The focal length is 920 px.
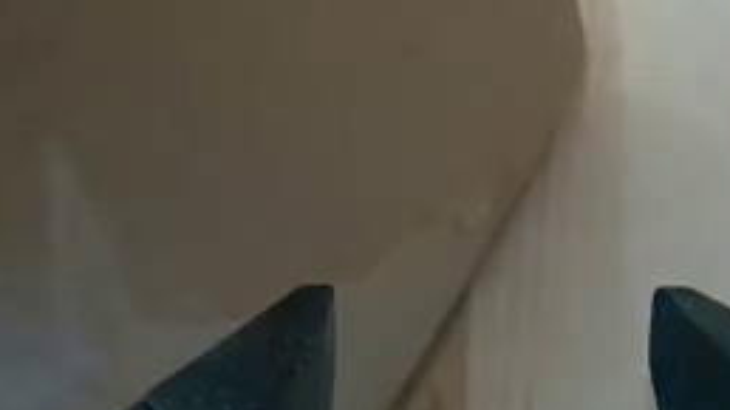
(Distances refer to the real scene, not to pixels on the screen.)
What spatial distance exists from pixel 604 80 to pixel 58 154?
7.29 inches

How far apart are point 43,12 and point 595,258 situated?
171 millimetres

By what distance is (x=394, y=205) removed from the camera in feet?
0.600

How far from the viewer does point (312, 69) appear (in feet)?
0.469

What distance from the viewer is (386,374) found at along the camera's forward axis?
0.219m

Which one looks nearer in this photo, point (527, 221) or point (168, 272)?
point (168, 272)

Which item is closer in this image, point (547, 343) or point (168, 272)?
point (168, 272)

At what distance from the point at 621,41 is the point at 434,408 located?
0.386 ft

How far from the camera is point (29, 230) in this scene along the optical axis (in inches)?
4.24

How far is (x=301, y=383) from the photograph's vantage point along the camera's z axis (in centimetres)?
8.5

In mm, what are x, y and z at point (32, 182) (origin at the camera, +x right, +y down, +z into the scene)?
(-38, -3, 106)

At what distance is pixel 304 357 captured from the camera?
3.42 inches

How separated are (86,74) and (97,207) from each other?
18mm

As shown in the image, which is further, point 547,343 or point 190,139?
point 547,343

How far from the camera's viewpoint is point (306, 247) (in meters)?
0.161

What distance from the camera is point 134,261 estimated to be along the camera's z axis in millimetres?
124

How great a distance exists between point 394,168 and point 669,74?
0.373 feet

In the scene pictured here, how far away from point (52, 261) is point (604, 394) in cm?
15.1

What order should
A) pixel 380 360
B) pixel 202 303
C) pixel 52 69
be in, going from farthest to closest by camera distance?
1. pixel 380 360
2. pixel 202 303
3. pixel 52 69

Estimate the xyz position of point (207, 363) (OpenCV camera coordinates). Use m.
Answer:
(-0.014, 0.014, 0.084)

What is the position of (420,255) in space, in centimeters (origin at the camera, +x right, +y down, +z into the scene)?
(1.2, 1.1, 20.5)

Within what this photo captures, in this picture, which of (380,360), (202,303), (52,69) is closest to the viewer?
(52,69)

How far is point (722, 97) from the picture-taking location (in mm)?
245
